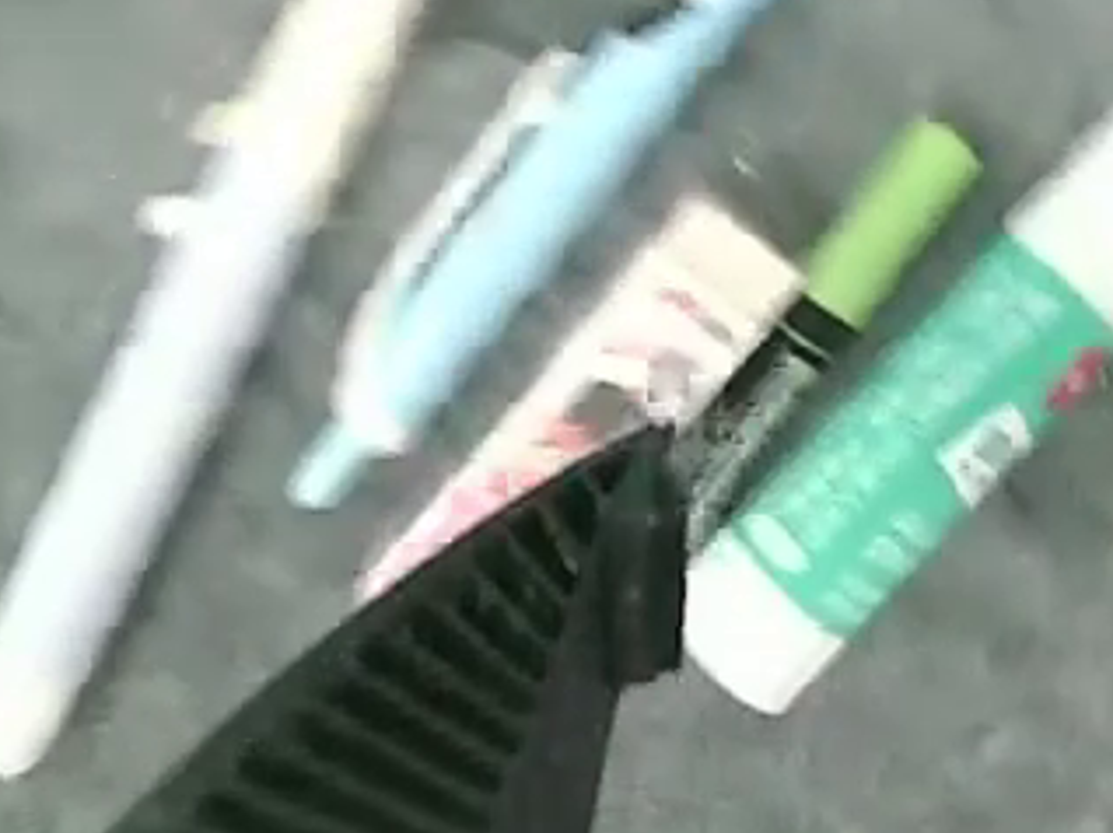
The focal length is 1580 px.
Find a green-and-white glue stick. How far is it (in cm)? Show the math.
Pixel: (967, 400)
Opposite edges: (888, 347), (1013, 465)
Span in the image = sqrt((1013 - 888)**2 + (465 - 347)**2) = 172 px
Real span ~ 1.9 cm
Depth = focal length * real span / span in the image = 1580 * 1.9 / 172 = 17.5 cm
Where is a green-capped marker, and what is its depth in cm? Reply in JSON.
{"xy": [852, 264], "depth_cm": 18.7}
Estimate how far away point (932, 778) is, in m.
0.201
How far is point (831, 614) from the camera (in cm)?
17.8
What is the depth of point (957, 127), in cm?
19.3
